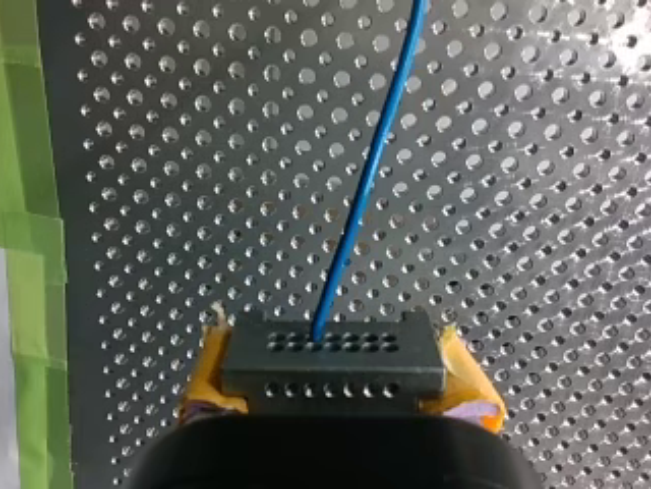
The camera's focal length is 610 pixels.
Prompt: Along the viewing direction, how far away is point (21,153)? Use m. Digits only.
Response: 0.38

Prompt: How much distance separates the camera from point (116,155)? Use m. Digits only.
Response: 0.37

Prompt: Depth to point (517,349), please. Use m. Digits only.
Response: 0.40

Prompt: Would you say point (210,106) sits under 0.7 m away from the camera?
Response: Yes

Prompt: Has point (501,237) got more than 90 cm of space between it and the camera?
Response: No

